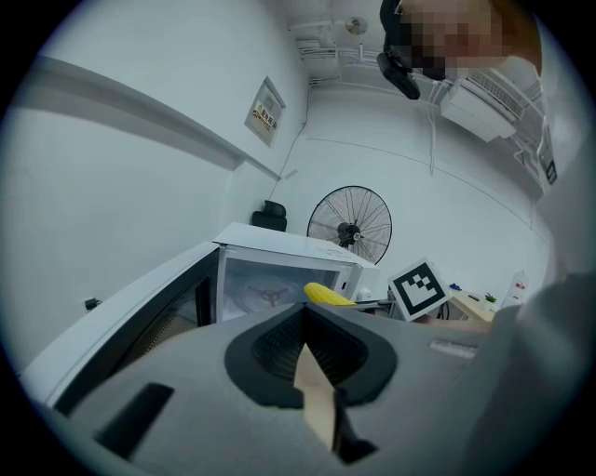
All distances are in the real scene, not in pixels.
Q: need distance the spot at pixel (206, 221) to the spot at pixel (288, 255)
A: 1070 millimetres.
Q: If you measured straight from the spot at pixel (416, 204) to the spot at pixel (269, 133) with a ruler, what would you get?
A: 1789 millimetres.
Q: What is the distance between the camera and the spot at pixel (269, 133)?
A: 1210 millimetres.
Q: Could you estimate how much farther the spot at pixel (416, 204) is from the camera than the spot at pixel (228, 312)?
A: 1018 millimetres.
